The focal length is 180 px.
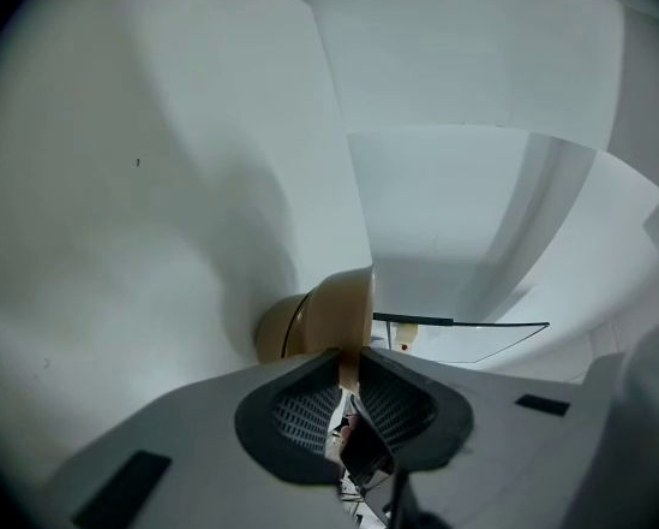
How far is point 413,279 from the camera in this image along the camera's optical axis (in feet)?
3.366

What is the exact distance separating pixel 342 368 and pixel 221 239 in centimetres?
12.7

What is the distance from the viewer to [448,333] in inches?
32.07

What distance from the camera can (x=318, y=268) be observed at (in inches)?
11.63

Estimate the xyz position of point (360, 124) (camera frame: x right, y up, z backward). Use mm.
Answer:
(64, 311, -338)

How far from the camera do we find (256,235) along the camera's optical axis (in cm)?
16.7

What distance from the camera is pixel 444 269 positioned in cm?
87.5

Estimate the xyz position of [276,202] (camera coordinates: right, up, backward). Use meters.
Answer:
(-0.058, 0.067, -0.190)

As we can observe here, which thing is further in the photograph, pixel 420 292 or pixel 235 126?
pixel 420 292

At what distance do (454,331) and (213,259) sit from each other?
1025 mm

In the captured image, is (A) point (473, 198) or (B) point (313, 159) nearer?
(B) point (313, 159)

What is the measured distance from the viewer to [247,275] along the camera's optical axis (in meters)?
0.161

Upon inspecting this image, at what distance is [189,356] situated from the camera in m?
0.106

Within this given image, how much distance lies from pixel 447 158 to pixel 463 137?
83mm

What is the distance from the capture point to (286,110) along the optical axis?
17.8 cm

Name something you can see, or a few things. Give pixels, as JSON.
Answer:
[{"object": "tan bowl", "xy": [331, 308]}]

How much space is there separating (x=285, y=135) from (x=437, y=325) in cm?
89.0

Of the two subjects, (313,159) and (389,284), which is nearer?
(313,159)
